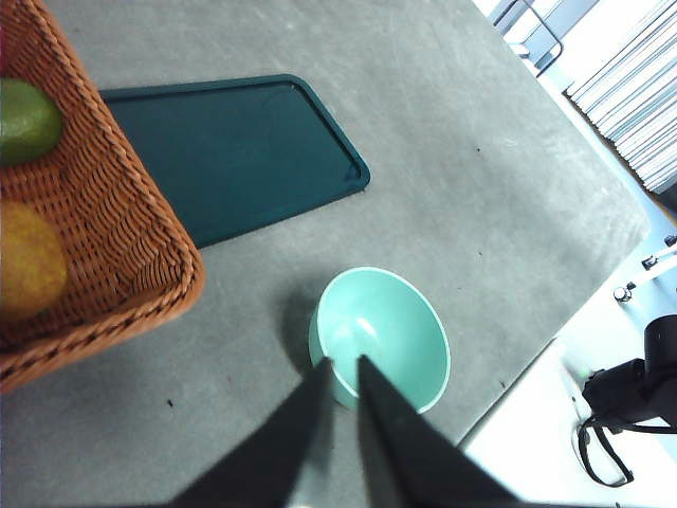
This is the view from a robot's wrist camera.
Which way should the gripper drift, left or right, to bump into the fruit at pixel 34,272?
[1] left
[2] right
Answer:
1
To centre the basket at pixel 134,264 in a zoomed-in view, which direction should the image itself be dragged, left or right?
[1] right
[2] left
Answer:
1
